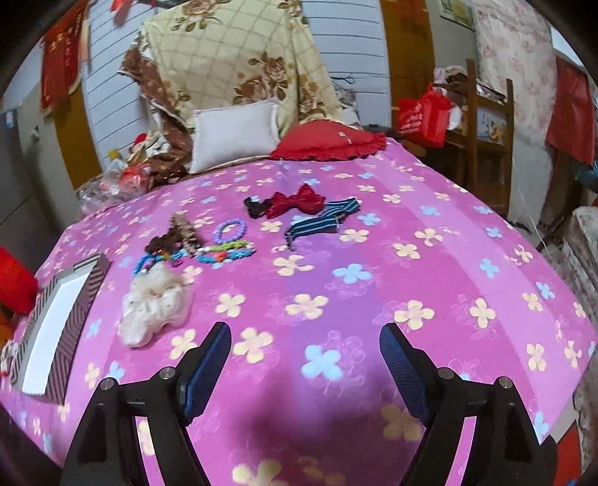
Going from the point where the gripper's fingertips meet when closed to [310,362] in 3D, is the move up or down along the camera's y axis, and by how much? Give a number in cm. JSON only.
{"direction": "down", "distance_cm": 5.2}

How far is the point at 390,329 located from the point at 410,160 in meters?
0.669

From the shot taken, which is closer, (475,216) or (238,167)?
(475,216)

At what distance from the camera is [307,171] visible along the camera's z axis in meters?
0.580

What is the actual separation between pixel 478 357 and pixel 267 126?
1069 millimetres

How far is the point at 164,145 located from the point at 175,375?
1.150 meters

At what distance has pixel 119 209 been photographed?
0.660 m

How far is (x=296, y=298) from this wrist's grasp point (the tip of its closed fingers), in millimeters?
129

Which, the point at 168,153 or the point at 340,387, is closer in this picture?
the point at 340,387

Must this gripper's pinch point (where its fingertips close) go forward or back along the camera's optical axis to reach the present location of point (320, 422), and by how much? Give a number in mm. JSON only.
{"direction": "forward", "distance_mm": 25}

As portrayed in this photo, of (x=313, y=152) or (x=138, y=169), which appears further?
(x=138, y=169)

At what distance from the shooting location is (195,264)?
33.1 cm

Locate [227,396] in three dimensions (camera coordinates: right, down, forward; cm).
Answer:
(-6.6, 11.9, 17.8)

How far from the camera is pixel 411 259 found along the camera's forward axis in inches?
11.13

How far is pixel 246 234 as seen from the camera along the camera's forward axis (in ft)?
1.230

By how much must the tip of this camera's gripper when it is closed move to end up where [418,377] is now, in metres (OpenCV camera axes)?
(0.041, 0.003, -0.062)

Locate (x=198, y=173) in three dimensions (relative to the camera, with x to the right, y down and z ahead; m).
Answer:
(-0.445, -0.402, 0.882)

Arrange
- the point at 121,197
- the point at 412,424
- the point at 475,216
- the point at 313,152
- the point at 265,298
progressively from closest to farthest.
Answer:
the point at 412,424 → the point at 265,298 → the point at 475,216 → the point at 313,152 → the point at 121,197

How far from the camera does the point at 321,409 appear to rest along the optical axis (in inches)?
6.42

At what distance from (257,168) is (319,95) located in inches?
21.87

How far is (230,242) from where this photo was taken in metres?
0.354

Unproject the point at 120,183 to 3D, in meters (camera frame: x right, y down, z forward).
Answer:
(-0.839, -0.385, 0.784)

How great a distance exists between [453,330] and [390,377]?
0.291ft

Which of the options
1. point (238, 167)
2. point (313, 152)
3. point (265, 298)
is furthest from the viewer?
point (238, 167)

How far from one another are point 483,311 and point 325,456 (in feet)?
0.743

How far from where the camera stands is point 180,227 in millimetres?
372

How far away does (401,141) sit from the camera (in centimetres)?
101.6
